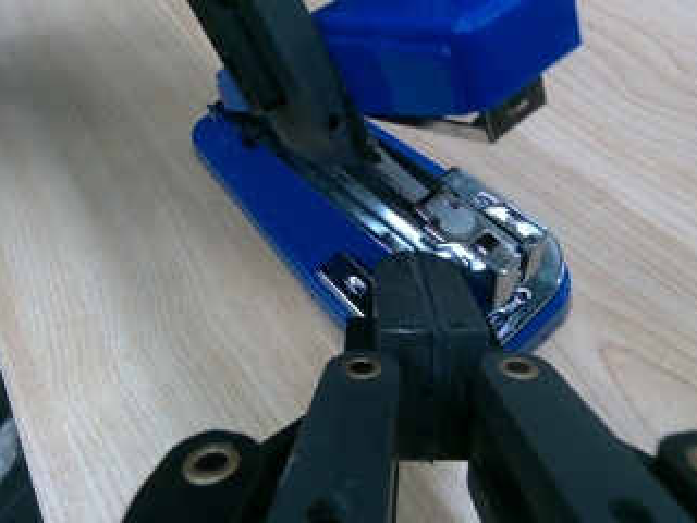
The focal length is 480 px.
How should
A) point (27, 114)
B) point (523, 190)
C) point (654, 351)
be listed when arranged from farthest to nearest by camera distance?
1. point (27, 114)
2. point (523, 190)
3. point (654, 351)

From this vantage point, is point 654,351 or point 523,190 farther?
point 523,190

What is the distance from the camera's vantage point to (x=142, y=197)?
17.0 centimetres

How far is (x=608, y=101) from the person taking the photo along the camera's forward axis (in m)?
0.171

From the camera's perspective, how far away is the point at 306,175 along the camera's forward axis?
0.137 metres

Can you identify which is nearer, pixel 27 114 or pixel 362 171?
pixel 362 171

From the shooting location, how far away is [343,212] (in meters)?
0.129

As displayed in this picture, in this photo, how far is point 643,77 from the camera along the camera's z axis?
17.6cm

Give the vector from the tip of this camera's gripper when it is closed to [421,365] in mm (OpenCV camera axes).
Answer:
(-4, 8, -46)

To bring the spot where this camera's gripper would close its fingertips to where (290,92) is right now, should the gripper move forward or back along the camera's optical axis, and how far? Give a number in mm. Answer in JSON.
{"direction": "back", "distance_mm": 27}

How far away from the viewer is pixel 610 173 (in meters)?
0.152

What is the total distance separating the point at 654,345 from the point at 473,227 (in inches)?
2.25

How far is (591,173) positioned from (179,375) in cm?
14.2

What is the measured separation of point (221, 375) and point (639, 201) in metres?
0.136

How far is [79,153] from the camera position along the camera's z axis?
0.615 feet

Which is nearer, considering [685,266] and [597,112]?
[685,266]

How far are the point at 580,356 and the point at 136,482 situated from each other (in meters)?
0.115

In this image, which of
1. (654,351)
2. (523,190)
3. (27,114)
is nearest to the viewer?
(654,351)

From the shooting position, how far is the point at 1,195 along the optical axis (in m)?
0.179

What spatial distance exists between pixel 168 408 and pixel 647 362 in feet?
0.407

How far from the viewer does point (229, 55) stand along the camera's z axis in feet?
0.283

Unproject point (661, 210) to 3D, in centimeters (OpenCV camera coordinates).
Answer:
(9.7, -1.6, 14.1)

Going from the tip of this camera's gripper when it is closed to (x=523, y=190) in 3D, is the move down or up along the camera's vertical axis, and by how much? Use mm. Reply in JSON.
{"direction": "up", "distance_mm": 30}

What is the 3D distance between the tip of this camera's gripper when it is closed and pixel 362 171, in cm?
3.6

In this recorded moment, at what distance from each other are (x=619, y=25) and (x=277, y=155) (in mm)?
164

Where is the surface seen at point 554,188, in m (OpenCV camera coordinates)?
(0.067, -0.024, 0.151)

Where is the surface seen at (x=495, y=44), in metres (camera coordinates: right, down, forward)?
(0.019, -0.028, 0.060)
